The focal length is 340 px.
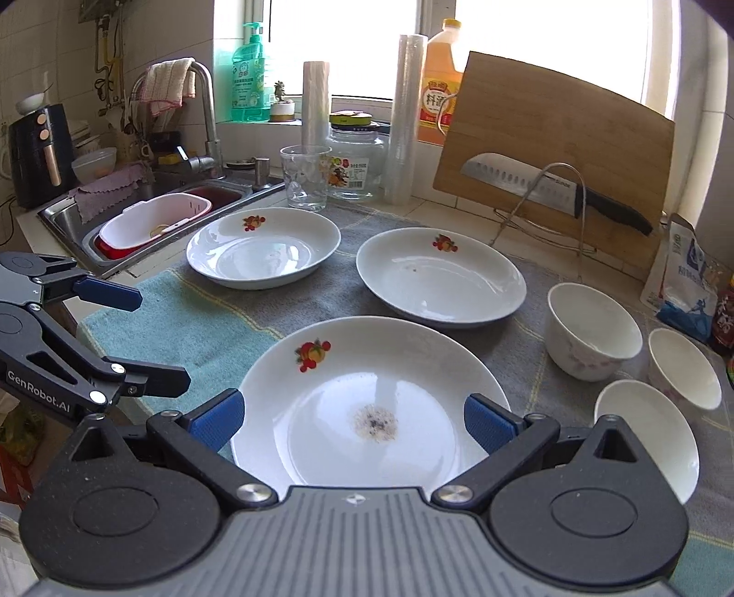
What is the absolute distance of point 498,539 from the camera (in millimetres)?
42

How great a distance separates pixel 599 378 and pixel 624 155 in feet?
1.124

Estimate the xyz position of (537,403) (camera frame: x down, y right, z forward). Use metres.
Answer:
(0.074, 0.150, 0.247)

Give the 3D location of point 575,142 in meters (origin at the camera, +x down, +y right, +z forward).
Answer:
(-0.248, 0.316, 0.367)

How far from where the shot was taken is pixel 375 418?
0.756ft

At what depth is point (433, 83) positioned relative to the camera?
47.5 cm

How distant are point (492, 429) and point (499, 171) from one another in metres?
0.437

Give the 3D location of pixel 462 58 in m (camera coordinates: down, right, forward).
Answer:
(-0.432, 0.181, 0.435)

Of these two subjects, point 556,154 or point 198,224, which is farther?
point 198,224

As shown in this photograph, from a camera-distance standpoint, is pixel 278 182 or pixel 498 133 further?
pixel 278 182

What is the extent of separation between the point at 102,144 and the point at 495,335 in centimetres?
140.6

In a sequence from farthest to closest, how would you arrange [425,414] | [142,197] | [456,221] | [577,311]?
[142,197] > [456,221] > [577,311] > [425,414]

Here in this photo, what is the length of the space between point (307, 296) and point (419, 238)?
0.545ft

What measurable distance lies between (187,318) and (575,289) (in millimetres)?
393

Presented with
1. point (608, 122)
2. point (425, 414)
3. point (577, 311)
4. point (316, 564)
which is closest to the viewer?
point (316, 564)

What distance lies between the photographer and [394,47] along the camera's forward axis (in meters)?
0.593

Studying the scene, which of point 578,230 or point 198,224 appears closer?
point 578,230

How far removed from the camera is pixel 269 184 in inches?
24.87

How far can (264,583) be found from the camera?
3.5 cm

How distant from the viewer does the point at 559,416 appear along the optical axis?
23.5cm

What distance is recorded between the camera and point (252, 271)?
0.366m

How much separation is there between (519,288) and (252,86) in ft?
2.541

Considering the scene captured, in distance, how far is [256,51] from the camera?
63.7cm
